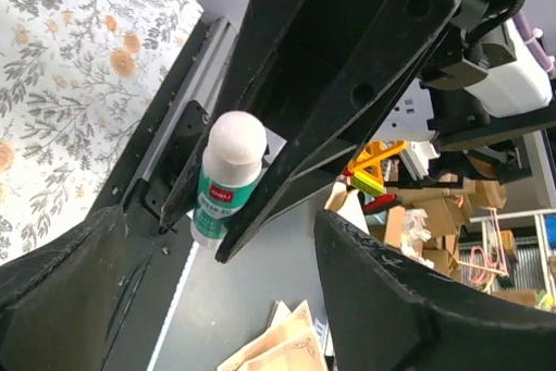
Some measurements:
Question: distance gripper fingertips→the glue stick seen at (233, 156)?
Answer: Around 2.2 centimeters to the glue stick seen at (233, 156).

